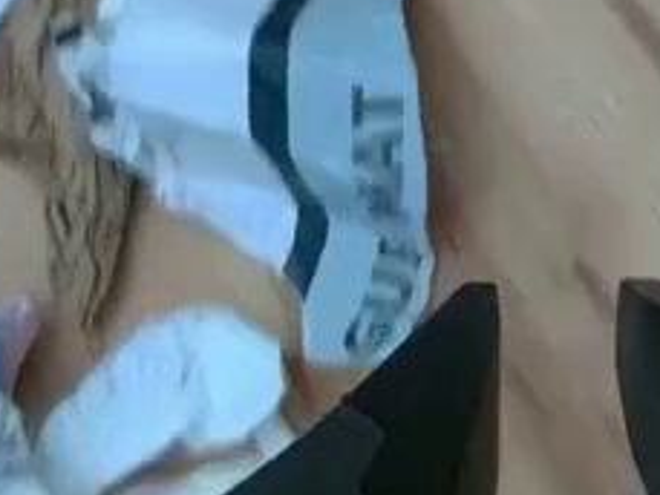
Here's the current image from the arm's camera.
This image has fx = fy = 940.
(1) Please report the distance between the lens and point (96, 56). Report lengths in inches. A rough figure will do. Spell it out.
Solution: nine inches
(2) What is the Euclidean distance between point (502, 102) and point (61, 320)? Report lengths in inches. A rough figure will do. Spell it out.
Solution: five inches
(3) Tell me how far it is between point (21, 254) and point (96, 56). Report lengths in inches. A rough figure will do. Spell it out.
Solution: three inches
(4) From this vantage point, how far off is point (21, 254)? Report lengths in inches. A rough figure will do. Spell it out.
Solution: eleven inches
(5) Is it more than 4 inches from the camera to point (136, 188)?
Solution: yep
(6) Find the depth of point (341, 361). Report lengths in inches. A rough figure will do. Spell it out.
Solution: eight inches
